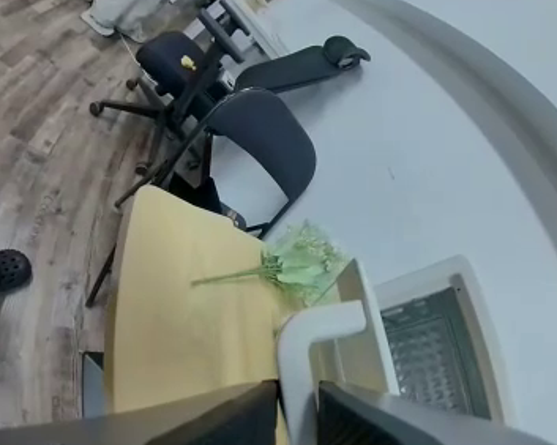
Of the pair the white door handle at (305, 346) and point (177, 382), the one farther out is point (177, 382).
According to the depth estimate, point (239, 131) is 707 mm from the camera.
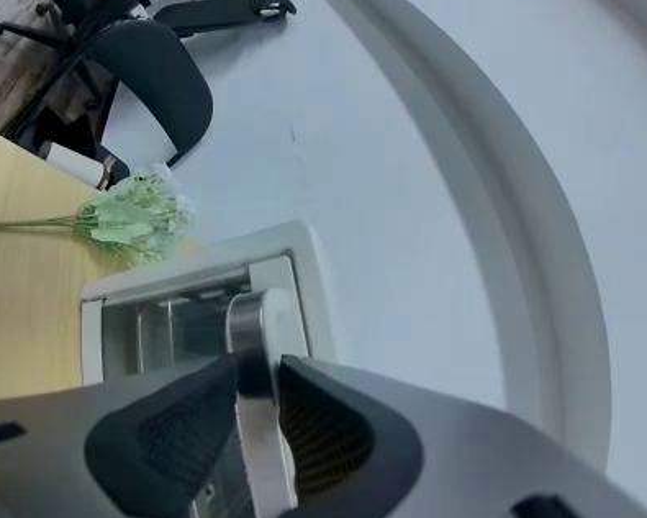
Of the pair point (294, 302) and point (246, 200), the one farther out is point (246, 200).
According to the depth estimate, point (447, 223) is 589 mm from the camera.
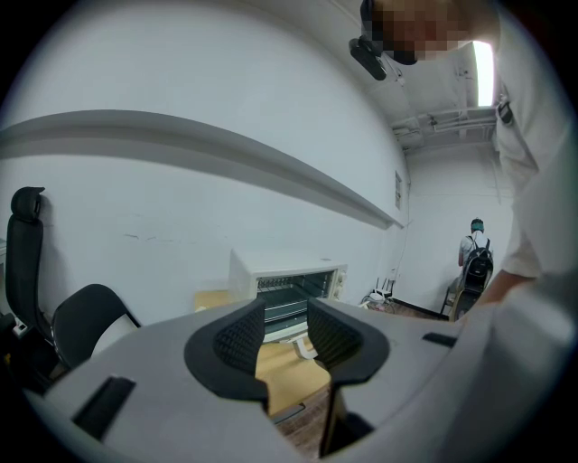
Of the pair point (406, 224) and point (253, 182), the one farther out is point (406, 224).
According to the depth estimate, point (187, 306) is 566 mm from the camera.
